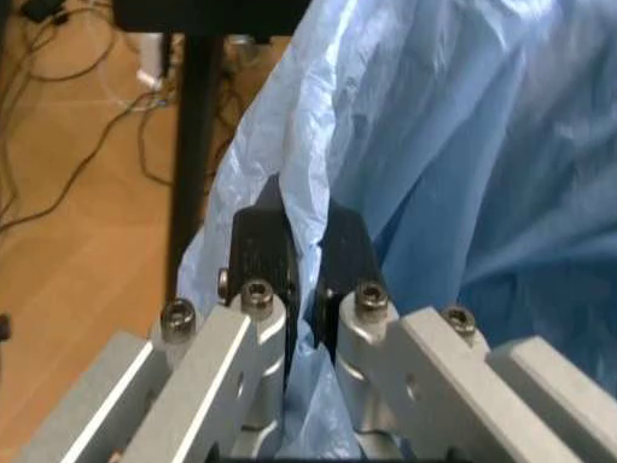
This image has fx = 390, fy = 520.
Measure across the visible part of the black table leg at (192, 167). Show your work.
Physical size ~ 3.5 cm
Opposite edges: (176, 166), (206, 169)
Apparent size = sqrt((206 - 176)**2 + (169 - 166)**2) = 30 px
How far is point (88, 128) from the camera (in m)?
1.199
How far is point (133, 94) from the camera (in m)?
1.298
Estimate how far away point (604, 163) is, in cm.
17.0
